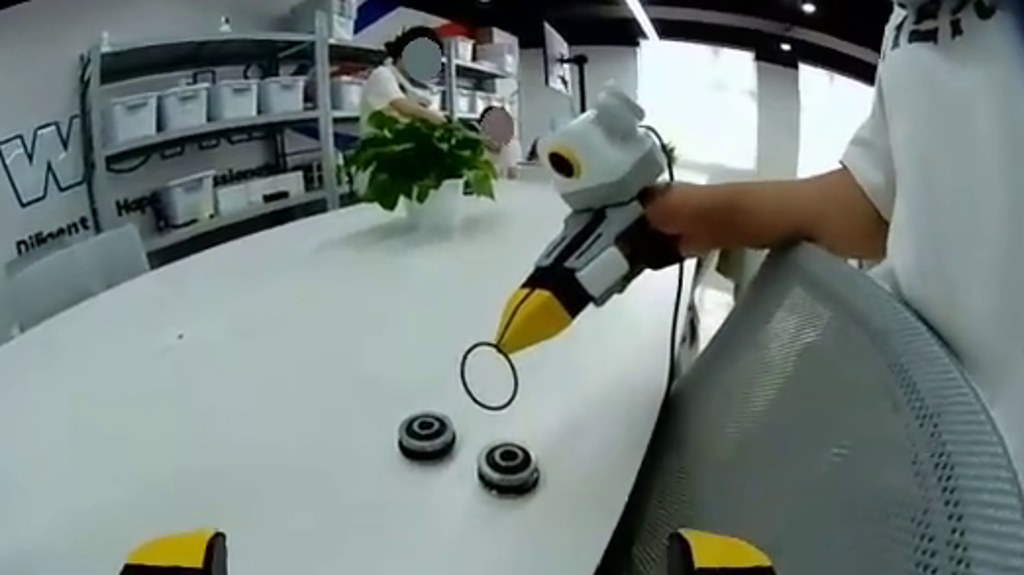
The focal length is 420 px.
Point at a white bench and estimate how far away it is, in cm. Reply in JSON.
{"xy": [240, 364], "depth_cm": 43.2}
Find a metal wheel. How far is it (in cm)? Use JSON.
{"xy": [428, 436], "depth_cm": 29.5}
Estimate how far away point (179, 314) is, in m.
0.585
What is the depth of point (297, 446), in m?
0.312
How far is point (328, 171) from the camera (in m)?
2.438
